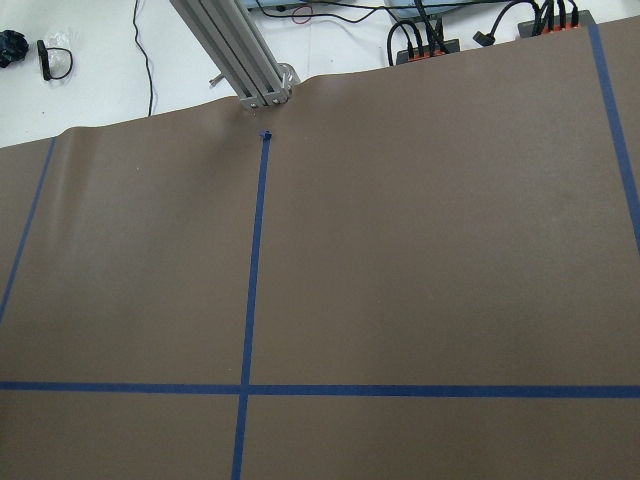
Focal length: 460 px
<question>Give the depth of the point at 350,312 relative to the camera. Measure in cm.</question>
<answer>49.0</answer>
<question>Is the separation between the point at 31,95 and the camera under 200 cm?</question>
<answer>Yep.</answer>
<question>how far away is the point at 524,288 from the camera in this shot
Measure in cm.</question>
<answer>44.3</answer>
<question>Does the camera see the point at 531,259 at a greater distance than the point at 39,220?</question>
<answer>Nope.</answer>
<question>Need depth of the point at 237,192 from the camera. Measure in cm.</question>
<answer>60.3</answer>
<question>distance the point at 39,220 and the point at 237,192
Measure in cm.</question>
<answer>34.1</answer>
